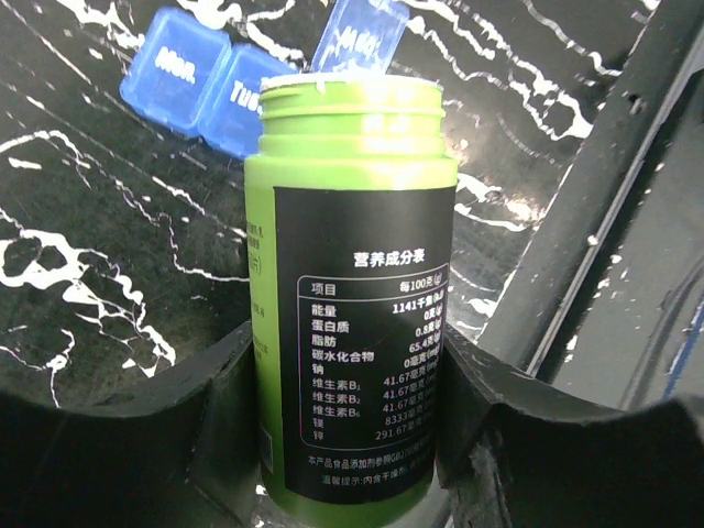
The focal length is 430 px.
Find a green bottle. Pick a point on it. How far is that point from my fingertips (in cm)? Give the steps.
Where the fingertips would meet: pixel (348, 323), depth ≈ 14.9 cm
Green bottle: pixel (350, 178), depth ≈ 7.9 cm
Forward = object depth − fingertip depth = 7.9 − 14.9 = -7.0 cm
Right of the fingertips ≈ 0.1 cm
Down from the fingertips ≈ -3.6 cm
Straight-line distance = √(forward² + right² + down²) = √((-7.0)² + 0.1² + (-3.6)²) = 7.9 cm
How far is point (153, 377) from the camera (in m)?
0.088
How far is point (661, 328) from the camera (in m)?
0.219
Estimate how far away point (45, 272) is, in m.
0.163
